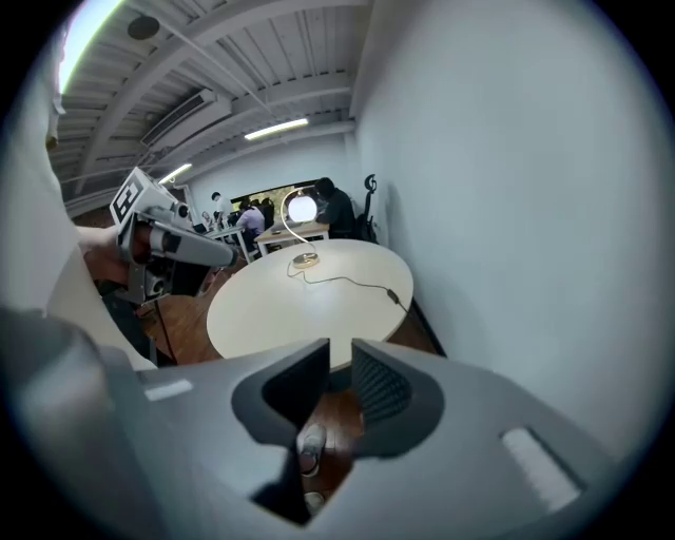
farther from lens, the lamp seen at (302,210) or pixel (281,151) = Pixel (281,151)
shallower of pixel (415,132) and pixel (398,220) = Pixel (415,132)
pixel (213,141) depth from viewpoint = 2.6 m
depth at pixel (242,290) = 0.7 m
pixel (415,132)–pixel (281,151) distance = 3.8 m
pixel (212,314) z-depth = 0.6 m
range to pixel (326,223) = 1.6 m
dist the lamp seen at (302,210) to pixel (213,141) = 4.3 m
